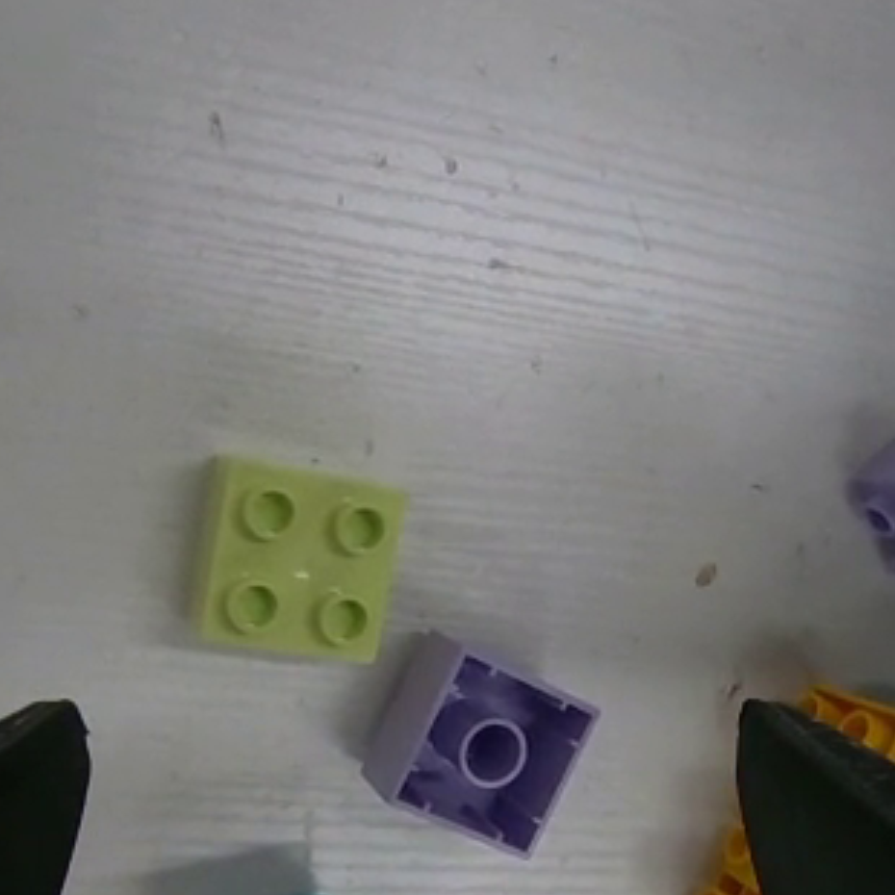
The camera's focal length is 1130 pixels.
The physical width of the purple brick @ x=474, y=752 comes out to 36 mm.
